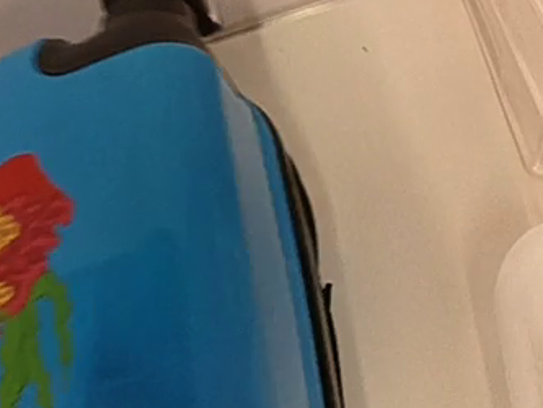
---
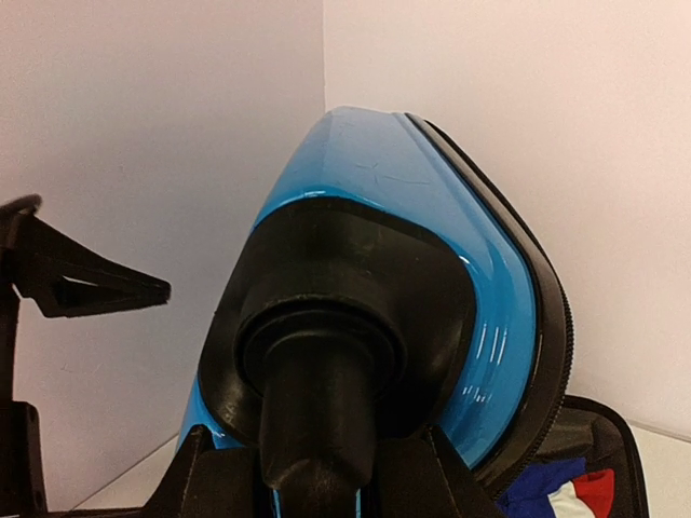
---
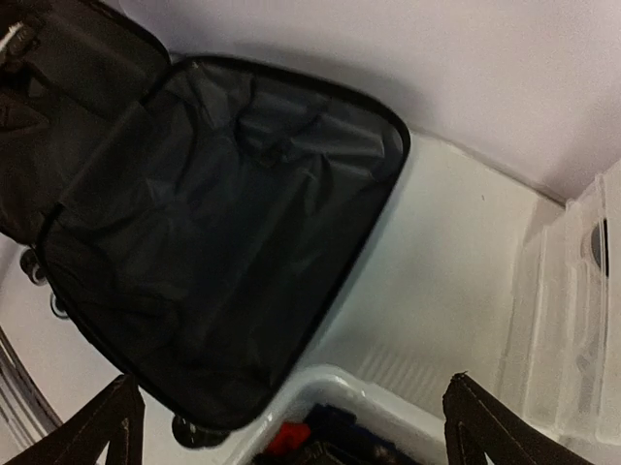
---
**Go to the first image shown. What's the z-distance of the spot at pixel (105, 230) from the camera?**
Looks like 173 mm.

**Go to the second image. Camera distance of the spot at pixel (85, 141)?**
The depth is 349 mm.

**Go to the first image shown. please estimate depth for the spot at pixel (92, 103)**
195 mm.

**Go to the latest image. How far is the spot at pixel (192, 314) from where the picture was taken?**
Looks like 403 mm.

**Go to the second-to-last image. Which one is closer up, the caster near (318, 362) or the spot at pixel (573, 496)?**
Going with the caster near (318, 362).

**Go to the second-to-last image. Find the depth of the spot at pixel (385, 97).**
It's roughly 577 mm from the lens.

